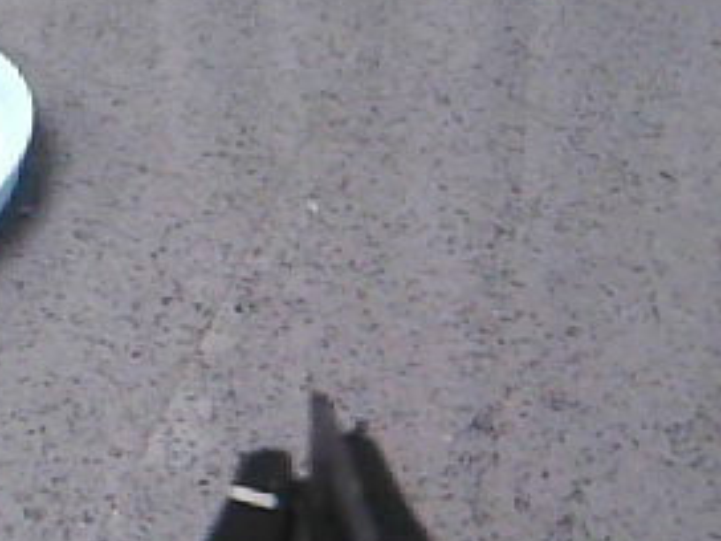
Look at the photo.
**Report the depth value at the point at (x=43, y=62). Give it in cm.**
50.5

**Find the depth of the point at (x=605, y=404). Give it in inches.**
14.1

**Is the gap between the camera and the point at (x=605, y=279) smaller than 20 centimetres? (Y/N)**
N

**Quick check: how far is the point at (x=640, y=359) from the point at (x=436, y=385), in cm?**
5.8

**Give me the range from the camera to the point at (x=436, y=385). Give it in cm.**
36.2

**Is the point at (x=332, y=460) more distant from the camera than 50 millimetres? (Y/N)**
Y

